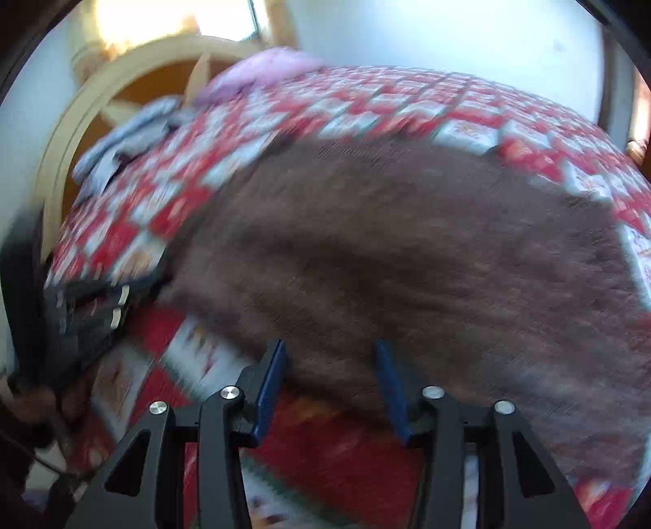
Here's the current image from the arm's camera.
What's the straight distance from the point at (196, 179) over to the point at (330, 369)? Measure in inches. It's about 13 inches.
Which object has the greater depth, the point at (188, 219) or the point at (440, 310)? It's the point at (188, 219).
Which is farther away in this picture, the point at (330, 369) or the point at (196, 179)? The point at (196, 179) is the farther one.
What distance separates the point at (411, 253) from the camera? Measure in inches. Roughly 6 inches.
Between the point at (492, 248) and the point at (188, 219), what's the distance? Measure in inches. Close to 10 inches.
